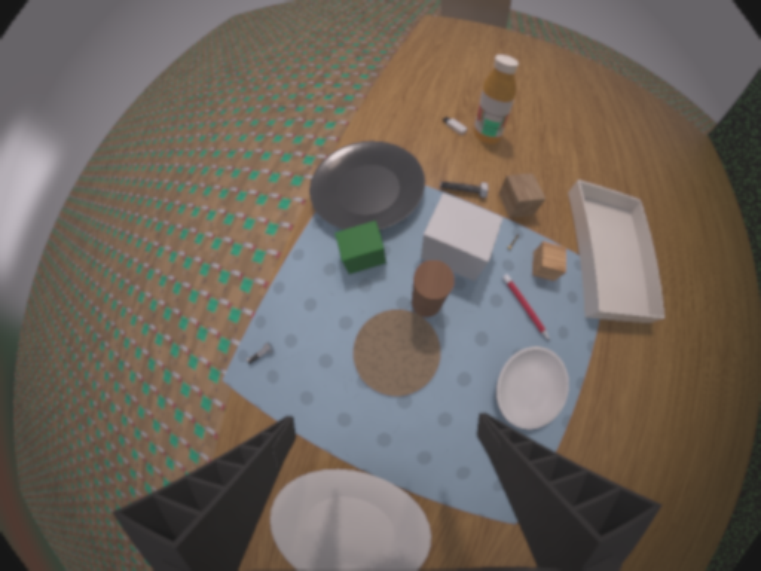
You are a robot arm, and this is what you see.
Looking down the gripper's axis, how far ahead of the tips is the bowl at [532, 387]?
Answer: approximately 5.5 in
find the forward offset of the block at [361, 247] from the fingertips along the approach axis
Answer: approximately 6.5 in
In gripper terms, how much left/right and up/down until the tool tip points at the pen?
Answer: right by 6.4 in and up by 1.6 in
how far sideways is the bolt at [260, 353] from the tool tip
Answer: left by 5.6 in
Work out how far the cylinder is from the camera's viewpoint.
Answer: approximately 9.2 in
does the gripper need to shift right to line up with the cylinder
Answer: yes
